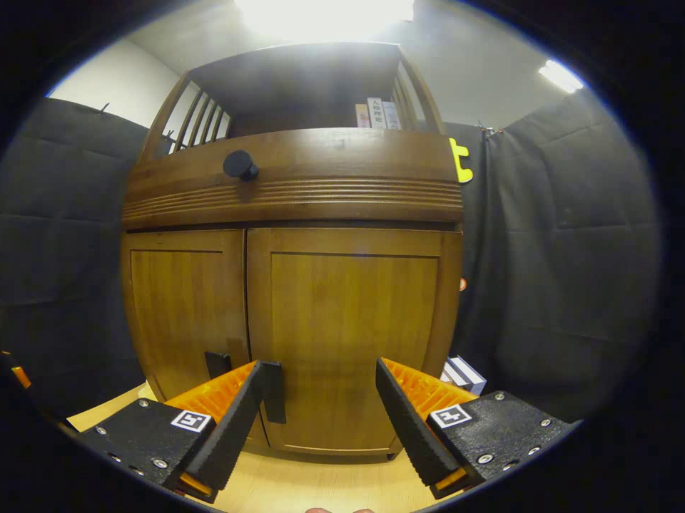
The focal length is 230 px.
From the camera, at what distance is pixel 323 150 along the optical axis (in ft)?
0.84

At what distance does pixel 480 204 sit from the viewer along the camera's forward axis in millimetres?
809

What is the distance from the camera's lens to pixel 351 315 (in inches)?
10.09

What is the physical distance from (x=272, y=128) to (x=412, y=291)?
2.075 feet

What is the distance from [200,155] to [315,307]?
30.4 centimetres

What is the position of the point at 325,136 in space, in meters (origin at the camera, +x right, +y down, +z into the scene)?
(-0.017, -0.176, 0.256)

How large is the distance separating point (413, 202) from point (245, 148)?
0.24 metres

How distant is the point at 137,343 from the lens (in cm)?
28.6

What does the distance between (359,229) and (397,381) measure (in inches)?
7.31

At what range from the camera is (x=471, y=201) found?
0.81 metres

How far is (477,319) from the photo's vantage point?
2.736 ft

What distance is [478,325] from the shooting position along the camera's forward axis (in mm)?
833

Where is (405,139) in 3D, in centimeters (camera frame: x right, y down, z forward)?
(8.6, -17.1, 25.2)

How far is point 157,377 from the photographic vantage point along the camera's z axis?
0.947 feet

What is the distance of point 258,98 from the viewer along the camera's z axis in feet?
1.58

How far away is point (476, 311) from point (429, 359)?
754 millimetres

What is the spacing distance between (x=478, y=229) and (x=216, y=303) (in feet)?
3.11

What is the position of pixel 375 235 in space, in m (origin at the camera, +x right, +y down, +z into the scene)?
(0.038, -0.027, 0.255)
